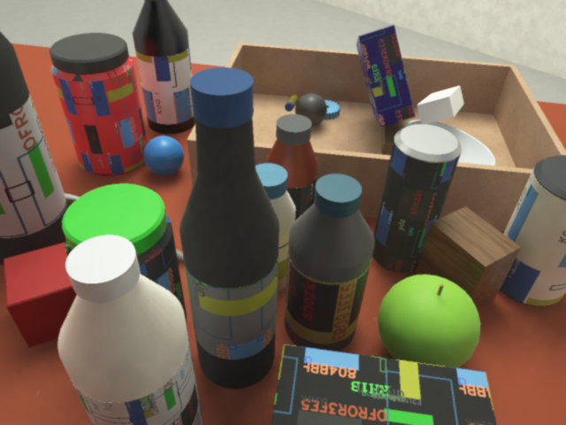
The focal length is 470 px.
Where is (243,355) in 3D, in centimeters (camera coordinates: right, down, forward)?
(-2.7, 9.8, 32.6)

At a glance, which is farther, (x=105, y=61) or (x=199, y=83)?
(x=105, y=61)

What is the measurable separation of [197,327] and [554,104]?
2.167ft

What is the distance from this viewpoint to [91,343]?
0.722 ft

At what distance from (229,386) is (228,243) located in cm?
14.5

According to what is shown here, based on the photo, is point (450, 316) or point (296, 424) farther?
point (450, 316)

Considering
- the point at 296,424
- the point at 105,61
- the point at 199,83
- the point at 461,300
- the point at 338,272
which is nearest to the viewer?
the point at 199,83

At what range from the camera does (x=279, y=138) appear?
0.401 metres

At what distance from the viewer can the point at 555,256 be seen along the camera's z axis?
1.239ft

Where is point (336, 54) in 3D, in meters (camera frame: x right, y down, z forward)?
(0.074, -0.218, 0.654)

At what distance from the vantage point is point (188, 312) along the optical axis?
404mm

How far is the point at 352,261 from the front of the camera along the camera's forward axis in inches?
12.34

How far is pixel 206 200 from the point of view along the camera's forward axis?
25.3 centimetres

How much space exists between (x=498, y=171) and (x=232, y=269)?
0.305 meters

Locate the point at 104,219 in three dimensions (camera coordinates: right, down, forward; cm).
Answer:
(-11.5, 0.4, 30.5)

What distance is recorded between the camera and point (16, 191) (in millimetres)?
385

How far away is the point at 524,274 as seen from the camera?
1.319 feet

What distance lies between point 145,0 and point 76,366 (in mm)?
442

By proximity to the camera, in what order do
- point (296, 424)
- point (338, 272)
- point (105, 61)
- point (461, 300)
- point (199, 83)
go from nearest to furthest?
point (199, 83) → point (296, 424) → point (338, 272) → point (461, 300) → point (105, 61)

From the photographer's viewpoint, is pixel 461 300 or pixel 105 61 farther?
pixel 105 61

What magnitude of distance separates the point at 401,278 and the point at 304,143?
156mm

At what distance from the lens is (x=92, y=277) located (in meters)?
0.205

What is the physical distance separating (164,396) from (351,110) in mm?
519
